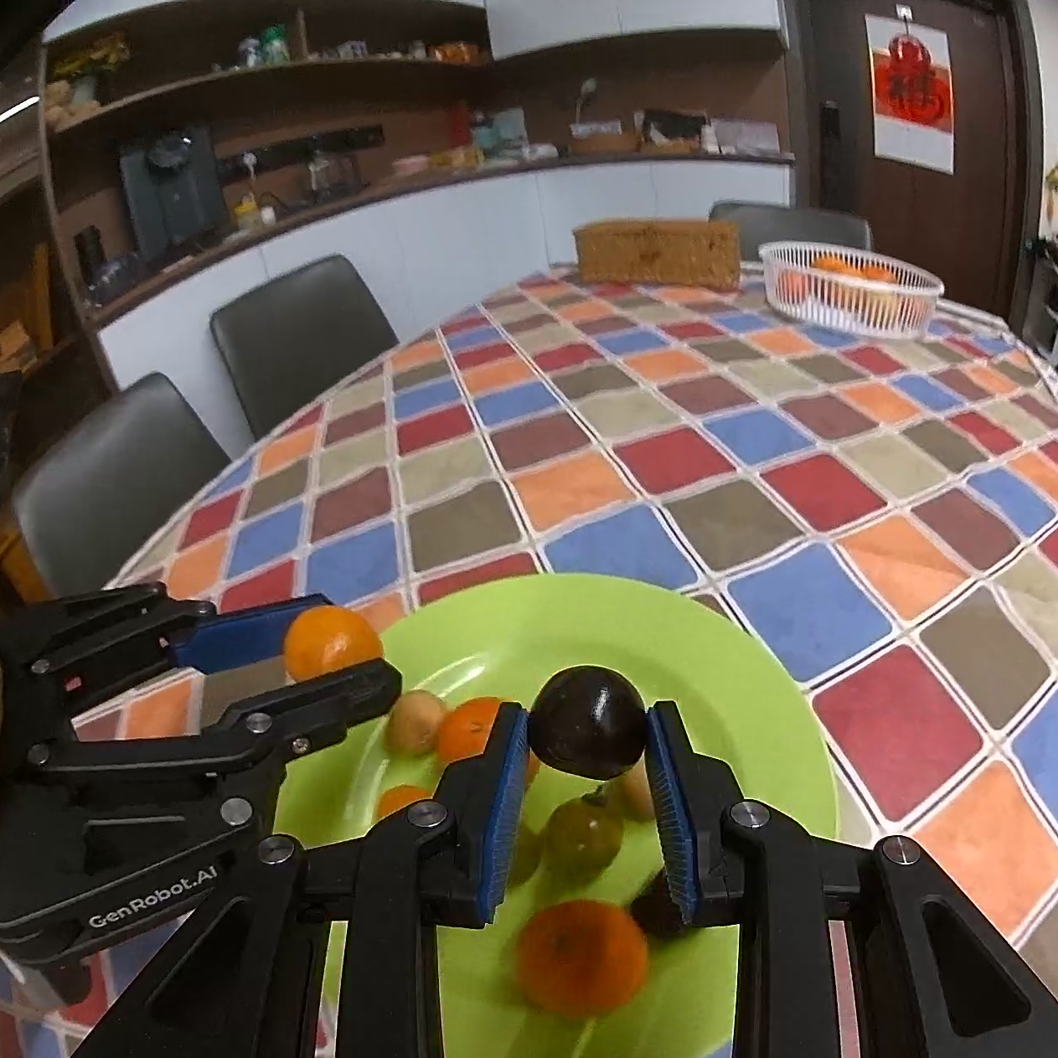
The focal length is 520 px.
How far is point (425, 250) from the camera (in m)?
1.148
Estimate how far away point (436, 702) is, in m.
0.200
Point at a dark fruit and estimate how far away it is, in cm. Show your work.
Position in the image: (585, 724)
Opposite edges: (575, 774), (602, 667)
Apparent size = √((602 − 575)² + (774 − 667)²) = 110 px
Actual size ≈ 2.5 cm
Distance = focal length × actual size / apparent size = 520 × 2.5 / 110 = 11.8 cm
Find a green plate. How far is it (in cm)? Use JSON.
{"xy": [497, 637], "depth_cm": 23.3}
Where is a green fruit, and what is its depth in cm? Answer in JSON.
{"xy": [585, 833], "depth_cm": 15.3}
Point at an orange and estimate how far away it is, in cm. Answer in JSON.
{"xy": [325, 641], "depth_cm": 13.8}
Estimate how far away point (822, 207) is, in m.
1.483
